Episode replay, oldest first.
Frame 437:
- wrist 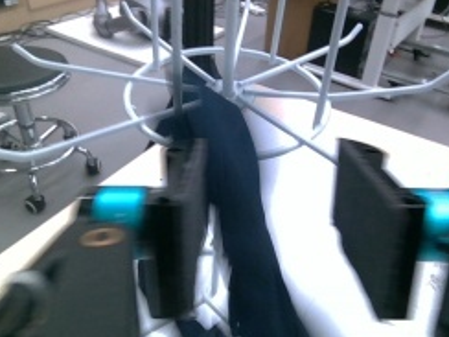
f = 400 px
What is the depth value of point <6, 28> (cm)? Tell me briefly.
The camera is 242 cm from point <6, 28>.
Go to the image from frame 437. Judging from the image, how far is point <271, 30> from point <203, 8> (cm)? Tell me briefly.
It's about 108 cm.
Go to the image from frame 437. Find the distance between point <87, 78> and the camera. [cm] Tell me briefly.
About 202 cm from the camera.
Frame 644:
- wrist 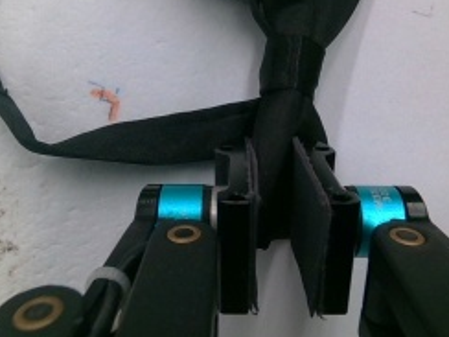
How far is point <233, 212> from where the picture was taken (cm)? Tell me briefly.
8 cm.
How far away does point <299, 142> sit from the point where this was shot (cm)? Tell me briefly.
That's 9 cm.
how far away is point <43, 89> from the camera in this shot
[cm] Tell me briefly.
Roughly 12 cm from the viewpoint.
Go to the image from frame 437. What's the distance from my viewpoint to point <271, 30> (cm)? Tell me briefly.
Its depth is about 223 cm.
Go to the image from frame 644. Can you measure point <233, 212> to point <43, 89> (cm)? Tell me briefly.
The distance is about 8 cm.
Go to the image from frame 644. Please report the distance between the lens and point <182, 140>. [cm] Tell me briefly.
Roughly 10 cm.
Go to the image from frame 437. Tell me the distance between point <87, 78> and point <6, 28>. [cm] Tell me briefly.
86 cm
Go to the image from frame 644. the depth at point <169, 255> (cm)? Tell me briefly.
7 cm.
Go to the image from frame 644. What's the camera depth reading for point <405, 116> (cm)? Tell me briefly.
Looks like 12 cm.
